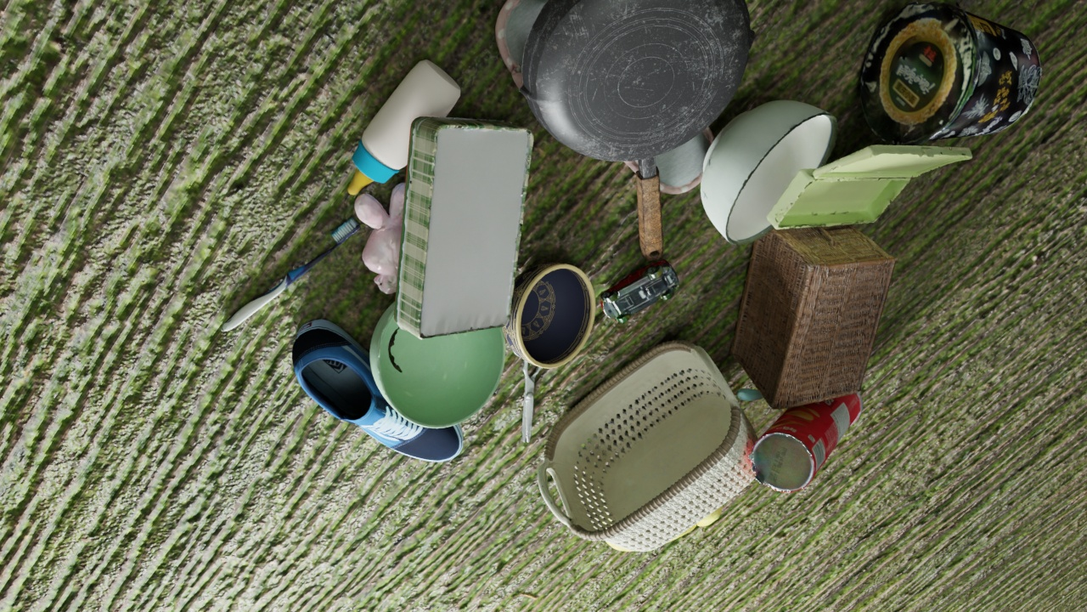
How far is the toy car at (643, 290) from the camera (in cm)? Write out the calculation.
Edges: (602, 310), (675, 271)
Actual size across the view ≈ 9.2 cm
Apparent size = sqrt((675 - 602)^2 + (310 - 271)^2) = 83 px
Focal length ≈ 780 px
Depth = focal length * actual size / apparent size = 780 * 9.2 / 83 = 86.5 cm
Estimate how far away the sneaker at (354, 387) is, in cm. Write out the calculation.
Edges: (299, 328), (455, 457)
Actual size across the view ≈ 22.2 cm
Apparent size = sqrt((455 - 299)^2 + (457 - 328)^2) = 202 px
Depth = focal length * actual size / apparent size = 780 * 22.2 / 202 = 85.7 cm
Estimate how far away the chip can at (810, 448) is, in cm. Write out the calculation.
Edges: (856, 393), (782, 492)
Actual size across the view ≈ 14.3 cm
Apparent size = sqrt((856 - 782)^2 + (492 - 393)^2) = 124 px
Depth = focal length * actual size / apparent size = 780 * 14.3 / 124 = 90.0 cm
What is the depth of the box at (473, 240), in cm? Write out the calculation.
Edges: (470, 119), (449, 334)
Actual size across the view ≈ 20.5 cm
Apparent size = sqrt((470 - 449)^2 + (334 - 119)^2) = 216 px
Depth = focal length * actual size / apparent size = 780 * 20.5 / 216 = 74.0 cm
